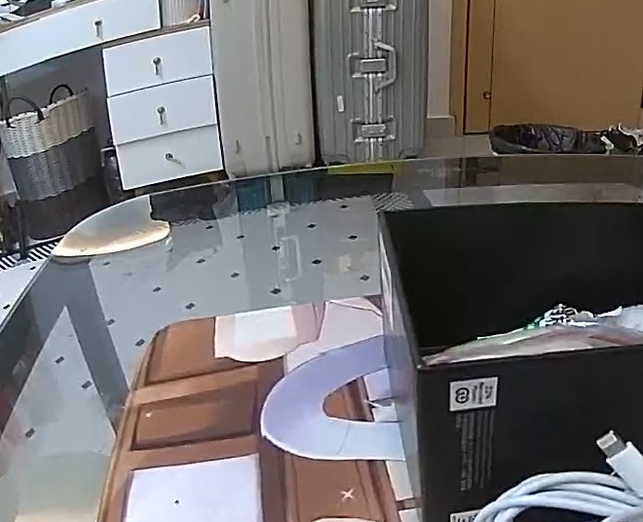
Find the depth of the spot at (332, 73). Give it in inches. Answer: 71.1
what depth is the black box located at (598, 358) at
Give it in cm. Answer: 14.5
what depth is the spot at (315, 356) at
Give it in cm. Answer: 29.0
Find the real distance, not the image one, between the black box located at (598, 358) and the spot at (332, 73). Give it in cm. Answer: 176.8
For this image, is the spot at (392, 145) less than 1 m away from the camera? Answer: no
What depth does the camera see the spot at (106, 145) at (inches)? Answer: 78.8
